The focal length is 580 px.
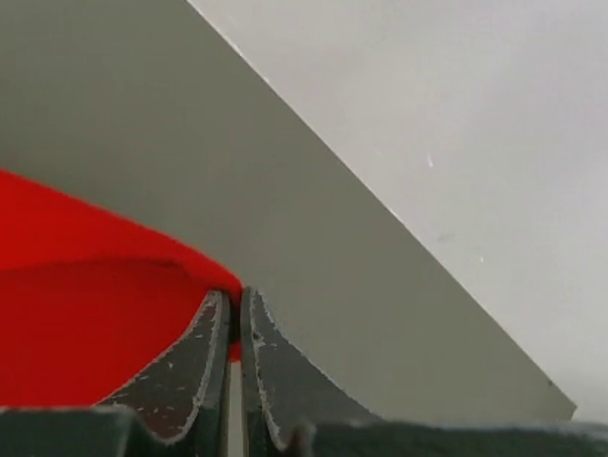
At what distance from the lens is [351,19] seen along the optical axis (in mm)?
347

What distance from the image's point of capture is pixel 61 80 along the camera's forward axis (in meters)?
0.34

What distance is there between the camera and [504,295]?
466 mm

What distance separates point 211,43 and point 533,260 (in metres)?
0.27

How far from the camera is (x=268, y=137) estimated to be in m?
0.41

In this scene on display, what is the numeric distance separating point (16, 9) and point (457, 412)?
420 millimetres

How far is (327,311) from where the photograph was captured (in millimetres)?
412

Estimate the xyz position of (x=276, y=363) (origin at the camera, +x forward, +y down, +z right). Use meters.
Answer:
(0.096, 0.022, -0.005)

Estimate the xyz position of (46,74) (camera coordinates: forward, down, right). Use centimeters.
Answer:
(33.9, -9.4, -15.8)

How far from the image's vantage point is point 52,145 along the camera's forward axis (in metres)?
0.33

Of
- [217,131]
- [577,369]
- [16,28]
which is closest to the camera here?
[16,28]

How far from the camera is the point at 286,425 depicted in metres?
0.07

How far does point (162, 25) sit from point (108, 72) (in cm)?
5.5

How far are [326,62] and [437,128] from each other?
0.08 m

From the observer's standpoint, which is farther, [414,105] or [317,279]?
[317,279]

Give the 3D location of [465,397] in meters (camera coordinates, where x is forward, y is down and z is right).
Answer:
(0.464, 0.132, 0.126)

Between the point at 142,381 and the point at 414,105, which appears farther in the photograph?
the point at 414,105

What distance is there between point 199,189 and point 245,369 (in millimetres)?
293

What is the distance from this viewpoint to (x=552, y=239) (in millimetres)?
395

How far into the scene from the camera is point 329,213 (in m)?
0.43

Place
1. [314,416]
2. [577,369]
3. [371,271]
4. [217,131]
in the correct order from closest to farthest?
[314,416] < [217,131] < [371,271] < [577,369]

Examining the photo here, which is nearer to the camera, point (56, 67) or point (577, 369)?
point (56, 67)

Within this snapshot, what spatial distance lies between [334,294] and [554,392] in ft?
0.78
